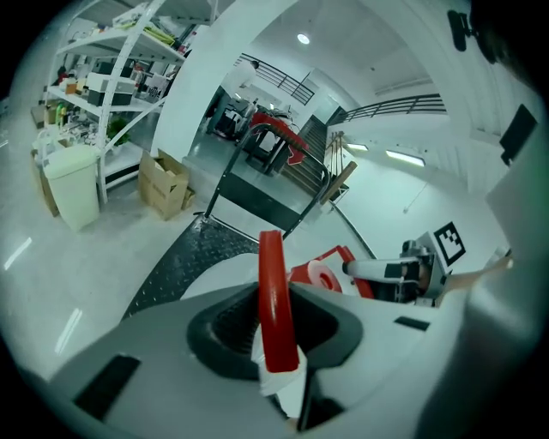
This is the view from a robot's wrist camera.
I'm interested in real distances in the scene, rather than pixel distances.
Input: What is the direct line distance between pixel (217, 207) and pixel (267, 177)? Round it. Don't use digits.
Output: forty-five inches
Input: Find the distance between pixel (367, 144) and pixel (376, 151). Round it. Don't use digits.
Output: fifteen inches
Input: Can you tell how far pixel (367, 144) is from the camera? Round it. Don't use digits.
Output: one hundred forty-one inches
